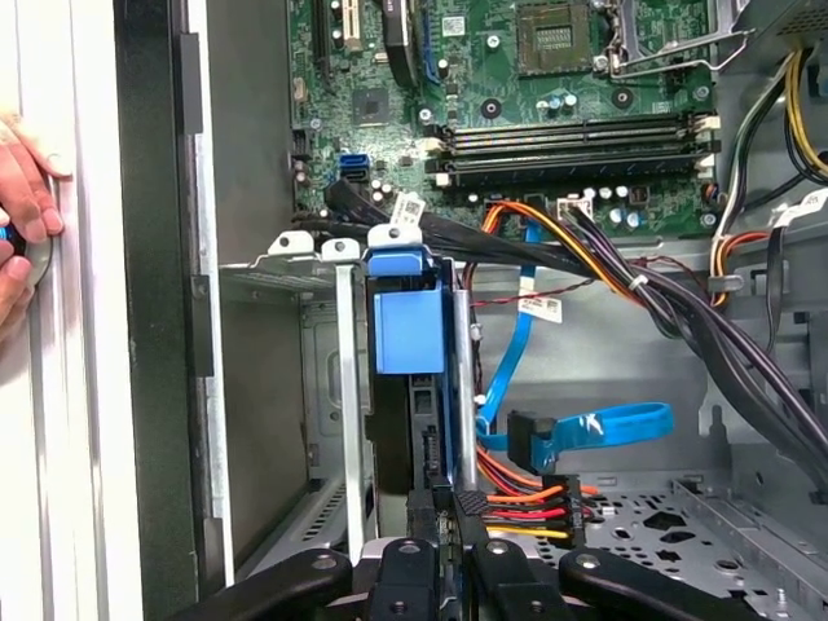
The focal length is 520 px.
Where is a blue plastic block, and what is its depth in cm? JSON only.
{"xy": [409, 333], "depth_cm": 16.5}
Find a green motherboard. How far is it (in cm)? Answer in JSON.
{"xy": [507, 65], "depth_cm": 30.2}
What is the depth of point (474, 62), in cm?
30.4
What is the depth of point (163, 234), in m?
0.16
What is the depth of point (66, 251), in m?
0.35
